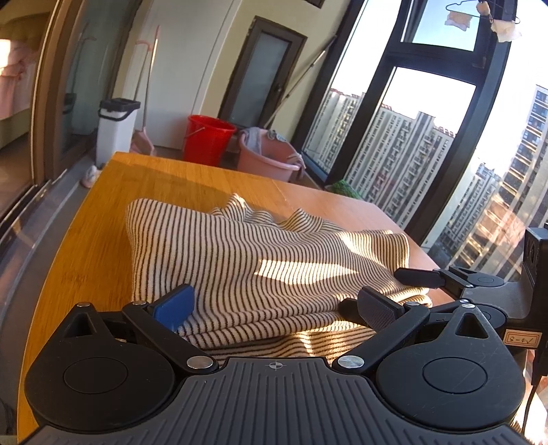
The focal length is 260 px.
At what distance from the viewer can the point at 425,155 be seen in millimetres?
989

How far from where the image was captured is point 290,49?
5.314ft

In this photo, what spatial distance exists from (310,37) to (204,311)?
212.3 cm

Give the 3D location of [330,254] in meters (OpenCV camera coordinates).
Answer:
(0.049, 0.024, 0.221)

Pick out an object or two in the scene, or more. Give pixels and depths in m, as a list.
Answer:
- wooden table (102, 219): 0.200 m
- black-and-white striped garment (260, 259): 0.179 m

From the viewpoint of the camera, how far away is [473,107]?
682 mm

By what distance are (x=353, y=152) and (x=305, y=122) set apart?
2.268 feet

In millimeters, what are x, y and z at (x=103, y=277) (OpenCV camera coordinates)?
(-123, 37, 152)

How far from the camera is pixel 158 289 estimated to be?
0.432 feet

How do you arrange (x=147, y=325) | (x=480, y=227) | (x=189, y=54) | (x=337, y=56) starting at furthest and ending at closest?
(x=337, y=56) > (x=189, y=54) > (x=480, y=227) > (x=147, y=325)

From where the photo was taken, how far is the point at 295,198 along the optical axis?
0.406m

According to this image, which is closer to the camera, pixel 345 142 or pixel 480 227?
pixel 480 227

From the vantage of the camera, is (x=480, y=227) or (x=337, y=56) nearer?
(x=480, y=227)

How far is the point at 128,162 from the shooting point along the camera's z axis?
1.006 feet

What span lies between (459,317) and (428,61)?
4.470 feet

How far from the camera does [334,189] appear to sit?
1389mm

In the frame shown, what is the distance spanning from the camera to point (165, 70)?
56.38 inches

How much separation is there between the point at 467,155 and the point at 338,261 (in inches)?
36.57
